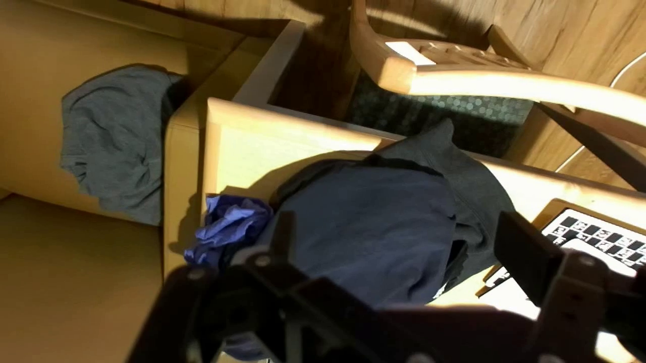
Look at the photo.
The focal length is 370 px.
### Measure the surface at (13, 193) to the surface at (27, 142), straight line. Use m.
0.269 meters

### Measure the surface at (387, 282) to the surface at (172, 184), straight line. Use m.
0.407 meters

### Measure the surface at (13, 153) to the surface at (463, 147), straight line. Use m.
1.100 meters

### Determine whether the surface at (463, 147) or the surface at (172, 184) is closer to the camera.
the surface at (172, 184)

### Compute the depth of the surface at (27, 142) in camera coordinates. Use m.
0.900 meters

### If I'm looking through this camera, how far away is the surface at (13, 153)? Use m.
0.924 meters

